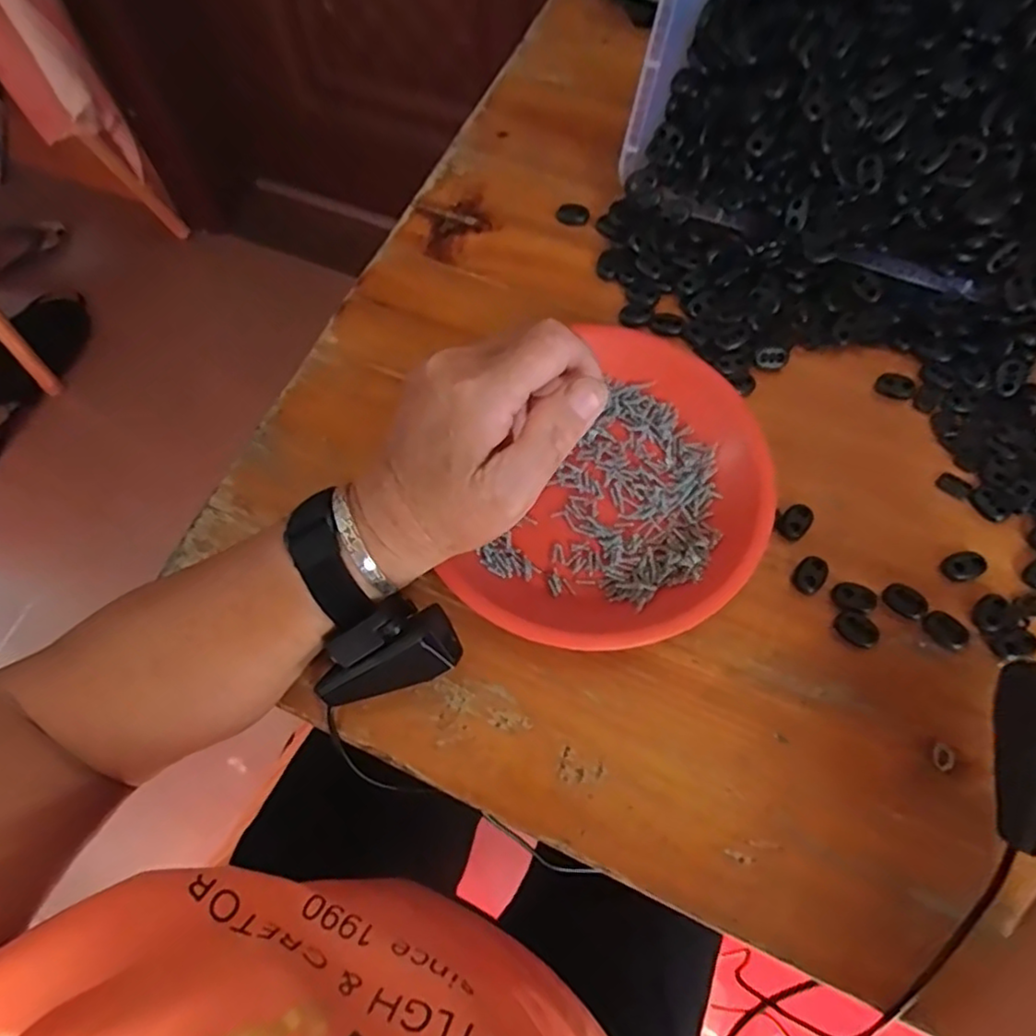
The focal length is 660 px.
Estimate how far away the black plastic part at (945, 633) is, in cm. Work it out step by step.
Edge pixels: (923, 616), (966, 645)
True size ≈ 2.7 cm
Apparent size = sqrt((966 - 923)^2 + (645 - 616)^2) = 52 px
Distance = focal length * true size / apparent size = 660 * 2.7 / 52 = 34.3 cm
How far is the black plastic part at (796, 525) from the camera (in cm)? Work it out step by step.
Edge pixels: (775, 521), (813, 521)
True size ≈ 2.2 cm
Apparent size = 813 - 775 = 38 px
Distance = focal length * true size / apparent size = 660 * 2.2 / 38 = 38.2 cm
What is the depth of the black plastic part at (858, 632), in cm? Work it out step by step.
Edge pixels: (833, 629), (878, 630)
True size ≈ 2.4 cm
Apparent size = sqrt((878 - 833)^2 + (630 - 629)^2) = 45 px
Distance = focal length * true size / apparent size = 660 * 2.4 / 45 = 35.2 cm
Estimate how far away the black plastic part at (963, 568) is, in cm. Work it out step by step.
Edge pixels: (940, 572), (986, 561)
True size ≈ 2.5 cm
Apparent size = sqrt((986 - 940)^2 + (572 - 561)^2) = 47 px
Distance = focal length * true size / apparent size = 660 * 2.5 / 47 = 35.1 cm
